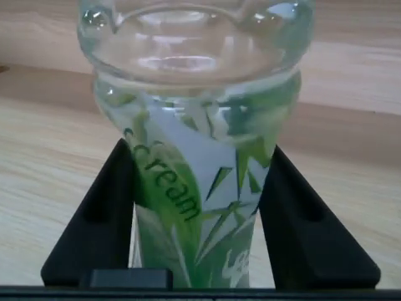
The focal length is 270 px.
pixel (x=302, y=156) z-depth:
31.5 cm
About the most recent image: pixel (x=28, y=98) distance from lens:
42.6 cm
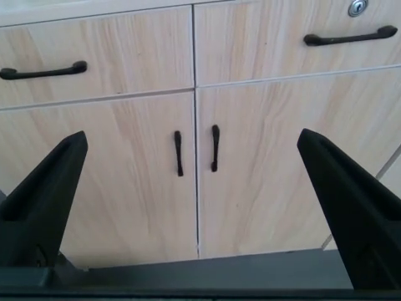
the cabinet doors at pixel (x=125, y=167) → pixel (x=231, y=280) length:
73.8 cm
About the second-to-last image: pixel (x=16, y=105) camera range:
40.3 cm
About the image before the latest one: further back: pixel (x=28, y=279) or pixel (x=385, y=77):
pixel (x=385, y=77)
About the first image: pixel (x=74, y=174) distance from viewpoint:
28.0 cm
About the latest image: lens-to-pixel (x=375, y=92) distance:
53.8 cm
